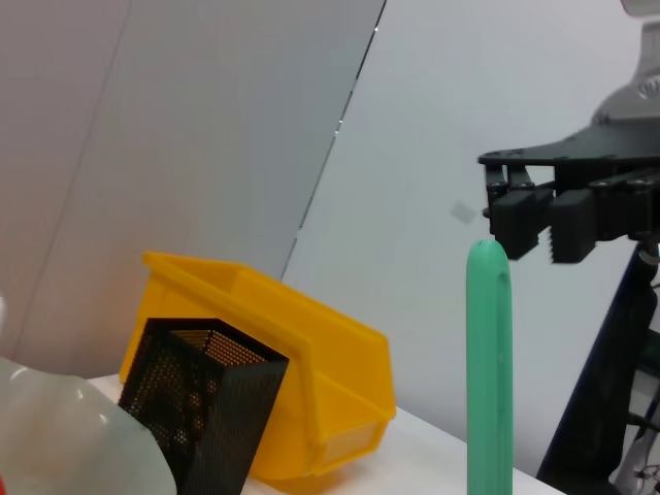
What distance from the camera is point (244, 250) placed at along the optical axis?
2.487 feet

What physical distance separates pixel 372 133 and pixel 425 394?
35.1cm

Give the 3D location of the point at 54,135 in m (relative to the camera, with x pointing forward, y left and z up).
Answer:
(0.470, 0.199, 0.085)

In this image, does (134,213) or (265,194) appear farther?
(265,194)

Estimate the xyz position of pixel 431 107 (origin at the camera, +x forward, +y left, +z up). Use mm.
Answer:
(816, -141, 184)

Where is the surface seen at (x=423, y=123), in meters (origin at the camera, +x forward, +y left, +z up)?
(0.820, -0.131, 0.165)

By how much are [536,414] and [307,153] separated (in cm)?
43.4

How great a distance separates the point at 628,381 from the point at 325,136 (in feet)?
4.51

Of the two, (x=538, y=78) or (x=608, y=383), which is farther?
(x=608, y=383)

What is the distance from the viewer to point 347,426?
0.48 metres

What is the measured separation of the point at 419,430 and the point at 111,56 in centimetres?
52.0

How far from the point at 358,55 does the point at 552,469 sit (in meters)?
1.43

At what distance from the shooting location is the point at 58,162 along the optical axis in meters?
0.48

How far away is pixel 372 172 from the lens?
2.751 ft

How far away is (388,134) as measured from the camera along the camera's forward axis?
2.731 ft

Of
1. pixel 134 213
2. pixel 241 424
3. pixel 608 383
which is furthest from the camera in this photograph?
pixel 608 383

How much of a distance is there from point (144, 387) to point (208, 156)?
29.9 centimetres

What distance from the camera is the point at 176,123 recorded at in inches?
22.62

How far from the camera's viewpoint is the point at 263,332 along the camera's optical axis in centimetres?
47.2

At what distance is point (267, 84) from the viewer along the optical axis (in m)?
0.67

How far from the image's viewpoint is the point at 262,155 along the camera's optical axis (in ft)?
2.35

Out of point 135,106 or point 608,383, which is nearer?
point 135,106

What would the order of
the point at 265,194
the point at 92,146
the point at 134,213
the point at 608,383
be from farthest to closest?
the point at 608,383, the point at 265,194, the point at 134,213, the point at 92,146
